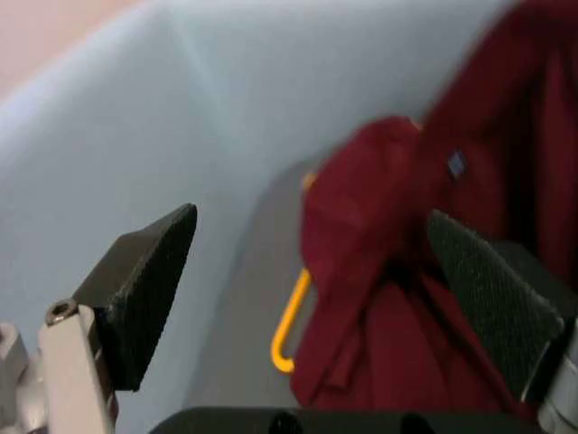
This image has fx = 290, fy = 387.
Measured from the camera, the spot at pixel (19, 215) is 13.0 inches away.
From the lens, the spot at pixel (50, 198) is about 14.0 inches away.
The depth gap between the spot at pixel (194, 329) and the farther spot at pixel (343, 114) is 3.2 inches.
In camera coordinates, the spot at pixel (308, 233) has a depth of 16.3 inches.
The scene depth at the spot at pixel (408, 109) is 21.0 inches.
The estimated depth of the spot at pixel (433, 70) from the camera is 19.3 inches.
